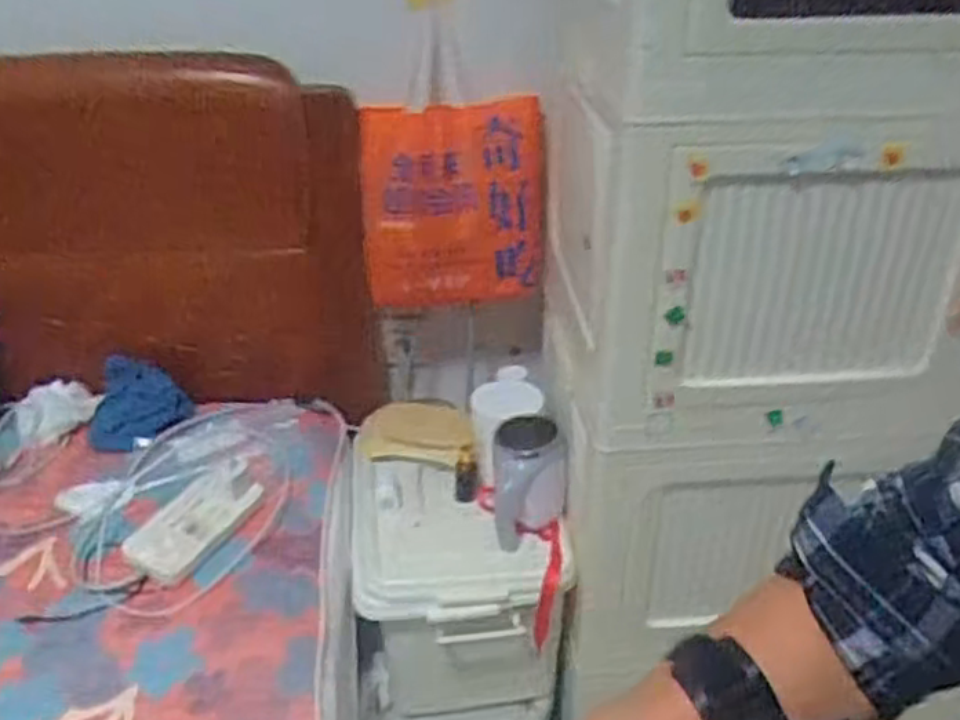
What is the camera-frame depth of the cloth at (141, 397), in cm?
137.1
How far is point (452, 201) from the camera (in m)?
1.256
